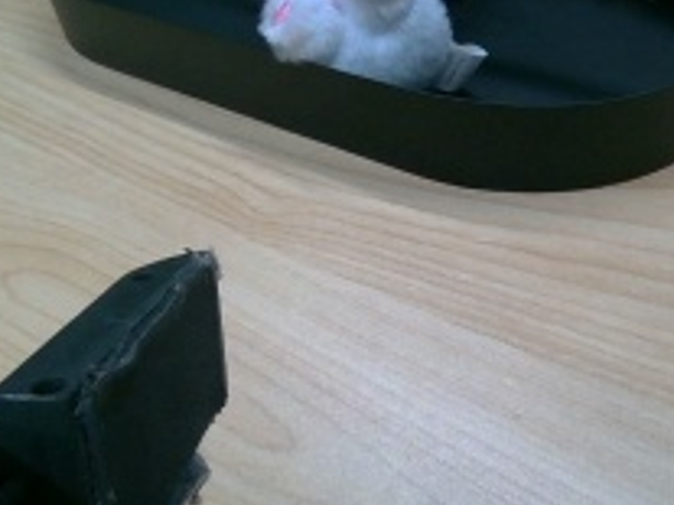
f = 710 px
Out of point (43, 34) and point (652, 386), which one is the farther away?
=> point (43, 34)
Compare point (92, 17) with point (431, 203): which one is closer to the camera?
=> point (431, 203)
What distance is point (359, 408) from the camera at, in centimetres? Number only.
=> 15.8
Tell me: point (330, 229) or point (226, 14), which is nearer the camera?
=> point (330, 229)
